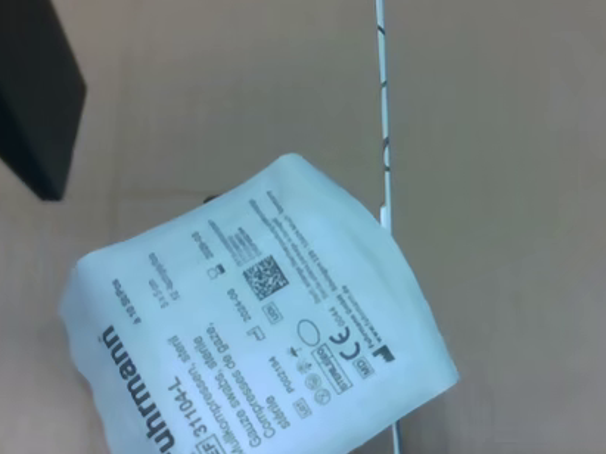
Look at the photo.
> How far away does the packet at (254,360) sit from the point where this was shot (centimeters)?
21.1 centimeters
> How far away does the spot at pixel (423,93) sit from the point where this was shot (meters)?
0.275 meters
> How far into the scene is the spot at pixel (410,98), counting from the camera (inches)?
10.8 inches
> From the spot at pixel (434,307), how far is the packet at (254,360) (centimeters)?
6.0 centimeters
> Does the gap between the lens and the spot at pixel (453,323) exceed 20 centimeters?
yes
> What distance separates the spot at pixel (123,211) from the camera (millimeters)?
252 millimeters
